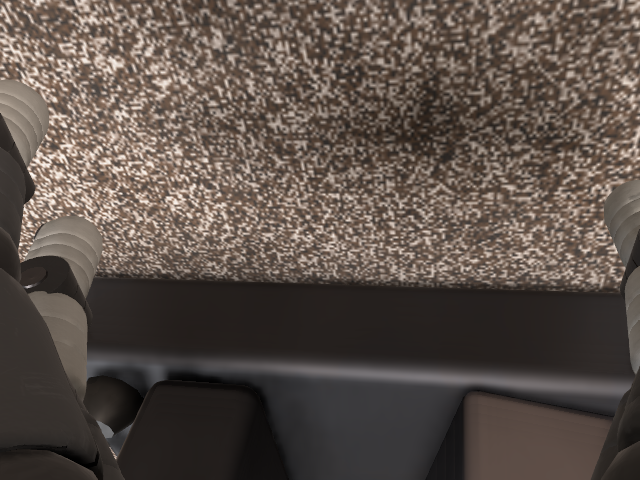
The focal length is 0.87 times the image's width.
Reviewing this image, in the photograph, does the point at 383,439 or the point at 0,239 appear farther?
the point at 383,439

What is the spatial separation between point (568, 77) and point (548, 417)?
116 mm

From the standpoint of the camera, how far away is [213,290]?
0.257 metres

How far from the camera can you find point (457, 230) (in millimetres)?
224

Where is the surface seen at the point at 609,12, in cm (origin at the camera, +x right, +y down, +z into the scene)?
(8.4, -6.6, 16.1)

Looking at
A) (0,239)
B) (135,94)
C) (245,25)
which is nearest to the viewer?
(0,239)

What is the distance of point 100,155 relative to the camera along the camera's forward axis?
0.756 feet

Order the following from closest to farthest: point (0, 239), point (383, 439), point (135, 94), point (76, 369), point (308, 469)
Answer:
point (0, 239) → point (76, 369) → point (135, 94) → point (383, 439) → point (308, 469)

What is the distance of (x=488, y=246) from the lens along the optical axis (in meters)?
0.226

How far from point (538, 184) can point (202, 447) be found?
0.157 metres

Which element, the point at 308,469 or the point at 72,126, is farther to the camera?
the point at 308,469

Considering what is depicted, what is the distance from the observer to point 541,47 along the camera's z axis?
0.562ft

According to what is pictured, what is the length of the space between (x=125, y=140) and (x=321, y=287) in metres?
0.103

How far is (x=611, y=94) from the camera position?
6.97 inches

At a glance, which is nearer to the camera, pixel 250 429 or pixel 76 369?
pixel 76 369

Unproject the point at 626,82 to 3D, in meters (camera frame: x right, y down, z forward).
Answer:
(0.095, -0.049, 0.174)

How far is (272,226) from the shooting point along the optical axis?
24.0cm

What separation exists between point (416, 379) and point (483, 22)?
127mm

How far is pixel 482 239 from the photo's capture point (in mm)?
224

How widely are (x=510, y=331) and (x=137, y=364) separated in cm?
15.4

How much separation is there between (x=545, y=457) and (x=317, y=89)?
0.479 feet

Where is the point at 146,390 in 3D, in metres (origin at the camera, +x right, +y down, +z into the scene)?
(-0.078, 0.067, 0.251)

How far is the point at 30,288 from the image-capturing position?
4.83 inches
